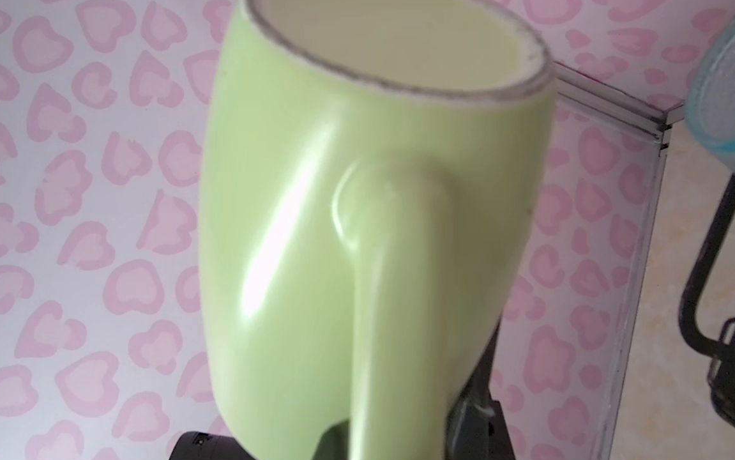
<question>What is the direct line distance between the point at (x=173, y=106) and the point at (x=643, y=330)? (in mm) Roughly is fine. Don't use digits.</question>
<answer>Six hundred seventy-two millimetres</answer>
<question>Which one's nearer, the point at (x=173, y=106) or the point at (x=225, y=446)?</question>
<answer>The point at (x=225, y=446)</answer>
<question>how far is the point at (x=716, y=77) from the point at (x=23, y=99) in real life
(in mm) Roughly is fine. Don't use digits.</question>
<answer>Seven hundred four millimetres</answer>
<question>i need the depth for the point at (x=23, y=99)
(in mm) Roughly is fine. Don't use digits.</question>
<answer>Five hundred fifty-five millimetres</answer>
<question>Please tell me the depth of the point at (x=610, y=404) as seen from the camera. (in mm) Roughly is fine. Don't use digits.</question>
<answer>Six hundred thirteen millimetres</answer>
